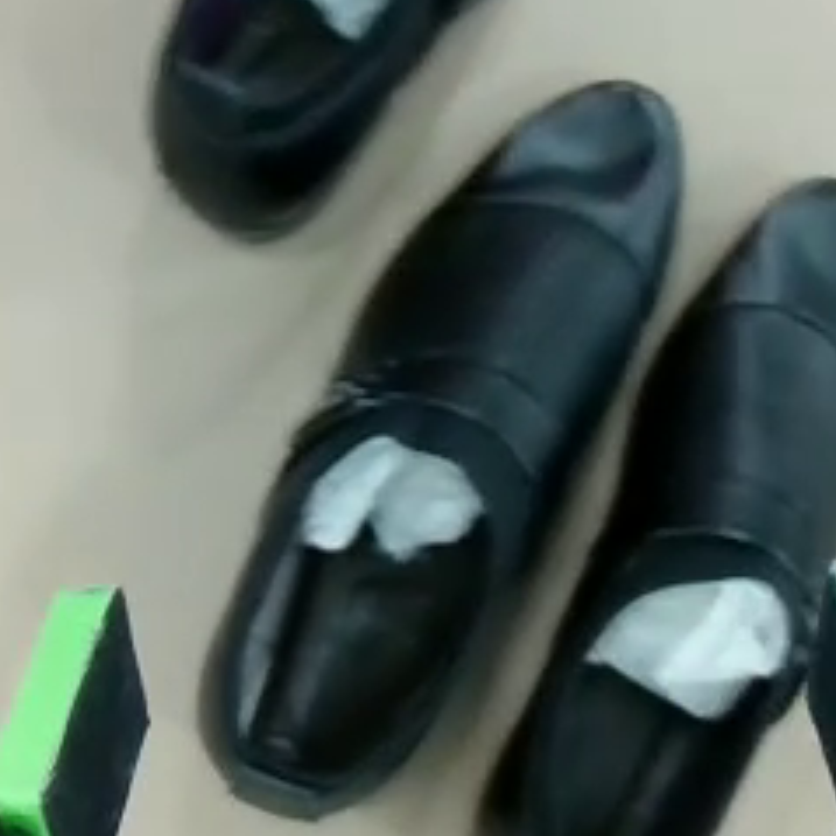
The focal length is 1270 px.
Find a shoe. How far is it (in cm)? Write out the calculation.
Position in the image: (424, 484)
Opposite edges: (329, 386), (560, 502)
Size in pixels = sqrt((560 - 329)^2 + (502 - 386)^2) = 258 px
Actual size ≈ 7.6 cm
Depth = focal length * actual size / size in pixels = 1270 * 7.6 / 258 = 37.4 cm
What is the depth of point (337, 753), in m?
0.330
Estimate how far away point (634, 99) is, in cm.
45.3
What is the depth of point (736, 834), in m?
0.414
